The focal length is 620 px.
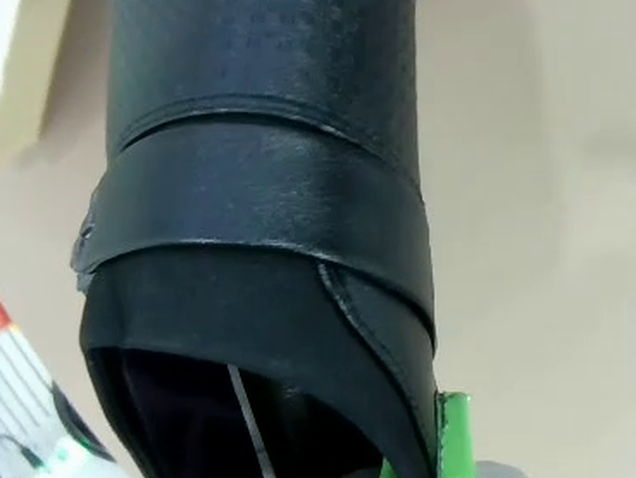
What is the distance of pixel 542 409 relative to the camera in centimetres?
34.4

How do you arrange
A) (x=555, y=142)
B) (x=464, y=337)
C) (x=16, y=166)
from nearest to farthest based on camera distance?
(x=555, y=142) < (x=464, y=337) < (x=16, y=166)

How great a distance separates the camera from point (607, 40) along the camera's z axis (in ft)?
0.913

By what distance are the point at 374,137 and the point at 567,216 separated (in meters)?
0.222

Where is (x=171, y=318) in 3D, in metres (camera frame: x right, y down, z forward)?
(-0.024, 0.013, 0.101)

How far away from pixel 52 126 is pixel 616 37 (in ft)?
1.144

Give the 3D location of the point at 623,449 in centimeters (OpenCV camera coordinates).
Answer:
(18.5, 12.9, 33.5)

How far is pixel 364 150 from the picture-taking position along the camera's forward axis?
0.120 m

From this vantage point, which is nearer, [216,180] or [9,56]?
[216,180]

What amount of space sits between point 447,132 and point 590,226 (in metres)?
0.091

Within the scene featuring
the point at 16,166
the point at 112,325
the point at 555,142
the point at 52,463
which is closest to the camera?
the point at 112,325

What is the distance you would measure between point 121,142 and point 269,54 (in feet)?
0.116

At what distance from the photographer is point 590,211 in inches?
12.01

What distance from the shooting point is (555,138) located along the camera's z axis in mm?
301

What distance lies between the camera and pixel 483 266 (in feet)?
1.088

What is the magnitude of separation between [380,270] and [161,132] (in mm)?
49

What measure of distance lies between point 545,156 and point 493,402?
14.9 centimetres

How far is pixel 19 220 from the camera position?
0.427 metres

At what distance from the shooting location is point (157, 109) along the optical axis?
11.8 centimetres

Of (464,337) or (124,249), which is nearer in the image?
(124,249)

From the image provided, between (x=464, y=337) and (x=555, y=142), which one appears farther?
(x=464, y=337)

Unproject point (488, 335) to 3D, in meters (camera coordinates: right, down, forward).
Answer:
(0.096, 0.055, 0.342)

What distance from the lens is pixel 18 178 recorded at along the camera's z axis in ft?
1.365
